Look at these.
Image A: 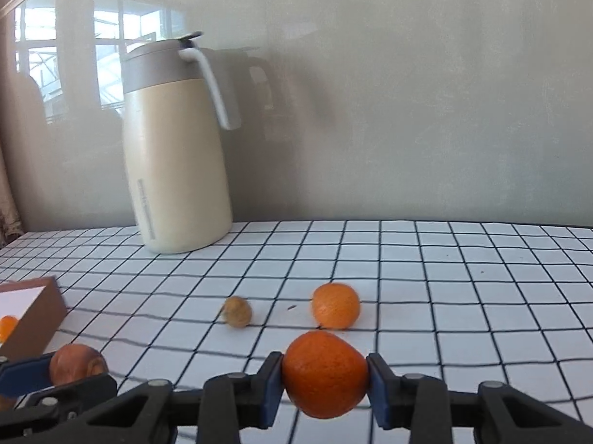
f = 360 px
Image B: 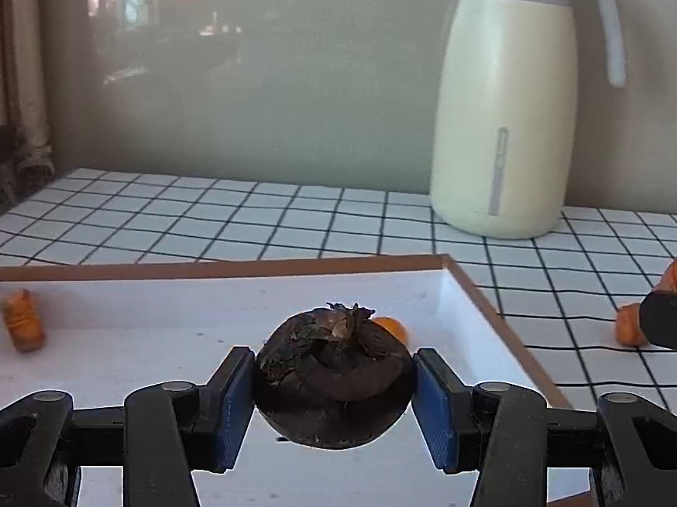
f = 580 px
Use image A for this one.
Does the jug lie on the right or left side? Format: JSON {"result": "left"}
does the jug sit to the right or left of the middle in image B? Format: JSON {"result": "right"}
